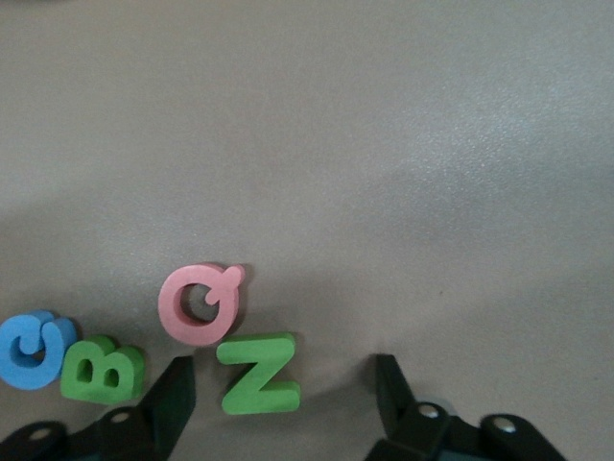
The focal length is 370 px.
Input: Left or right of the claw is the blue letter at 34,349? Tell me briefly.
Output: With respect to the fingers, the blue letter at 34,349 is located on the left.
